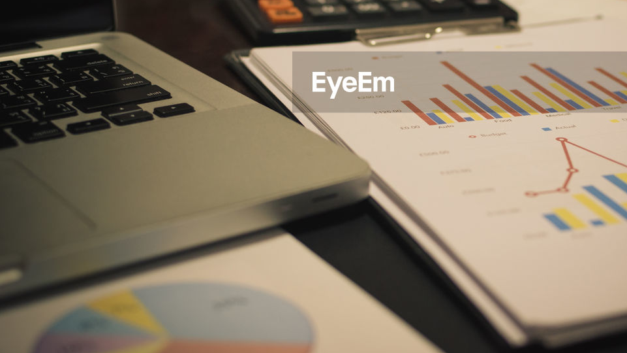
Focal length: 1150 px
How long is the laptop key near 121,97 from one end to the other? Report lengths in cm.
3.9 centimeters.

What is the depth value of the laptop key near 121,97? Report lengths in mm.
465 millimeters.

